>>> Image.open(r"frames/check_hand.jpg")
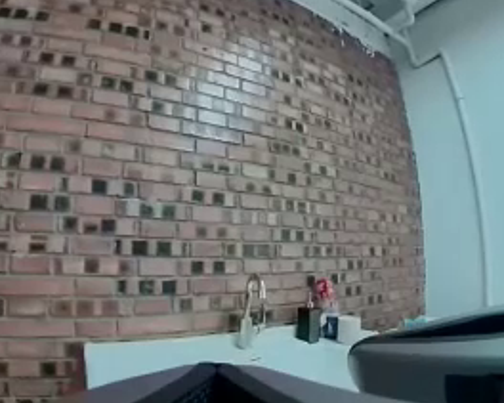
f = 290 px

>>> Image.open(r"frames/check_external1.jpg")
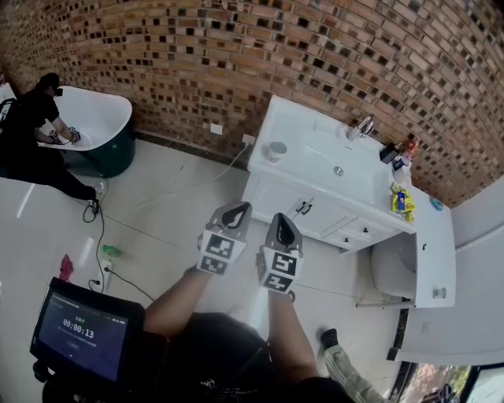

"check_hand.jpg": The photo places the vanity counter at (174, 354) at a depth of 0.751 metres.
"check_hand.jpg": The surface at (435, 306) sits 1.605 metres from the camera.
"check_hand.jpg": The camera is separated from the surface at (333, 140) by 1.397 metres.
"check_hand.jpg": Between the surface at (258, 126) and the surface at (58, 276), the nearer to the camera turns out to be the surface at (58, 276).
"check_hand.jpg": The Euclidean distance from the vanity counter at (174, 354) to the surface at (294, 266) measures 0.580 metres.
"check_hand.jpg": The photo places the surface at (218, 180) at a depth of 1.014 metres.
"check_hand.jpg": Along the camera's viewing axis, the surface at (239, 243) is 1.015 metres out.
